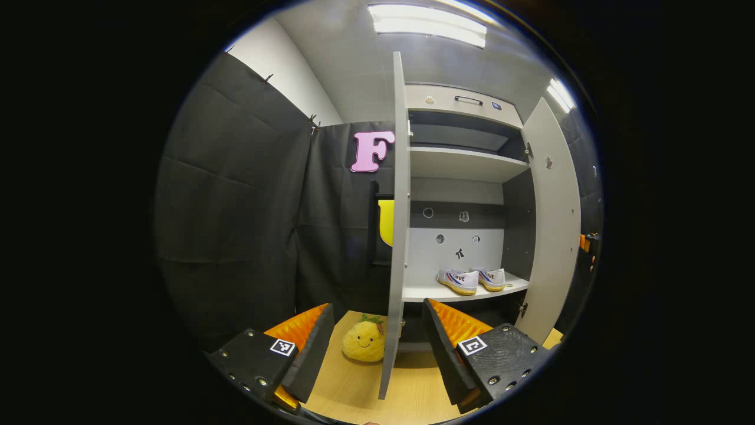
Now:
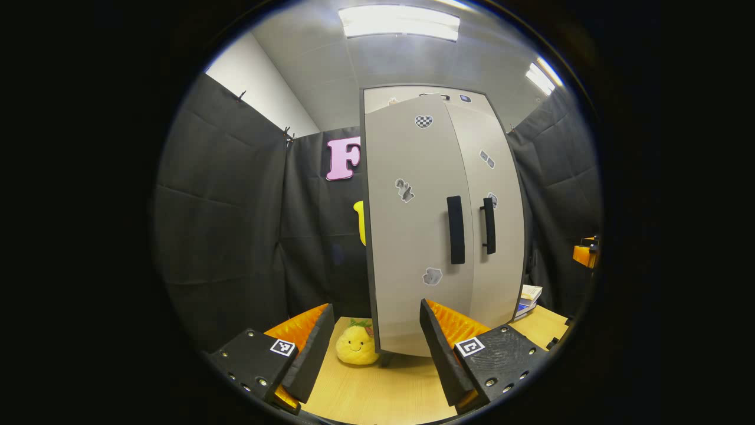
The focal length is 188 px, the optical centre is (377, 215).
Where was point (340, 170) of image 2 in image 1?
[365, 163]
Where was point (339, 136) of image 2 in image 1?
[366, 129]
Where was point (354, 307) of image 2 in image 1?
[363, 303]
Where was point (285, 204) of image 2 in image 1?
[306, 191]
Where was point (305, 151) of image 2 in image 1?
[330, 141]
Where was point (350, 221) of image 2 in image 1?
[370, 214]
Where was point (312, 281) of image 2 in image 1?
[325, 271]
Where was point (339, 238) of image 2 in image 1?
[358, 230]
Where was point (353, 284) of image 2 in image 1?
[366, 279]
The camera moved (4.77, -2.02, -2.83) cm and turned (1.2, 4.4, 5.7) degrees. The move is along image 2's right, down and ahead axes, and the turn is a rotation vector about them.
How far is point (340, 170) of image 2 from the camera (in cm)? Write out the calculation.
Match in image 1: (365, 163)
Lens distortion: too large to triangulate
Depth: about 130.0 cm
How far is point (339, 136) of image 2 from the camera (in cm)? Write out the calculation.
Match in image 1: (366, 129)
Lens distortion: too large to triangulate
Depth: about 135.0 cm
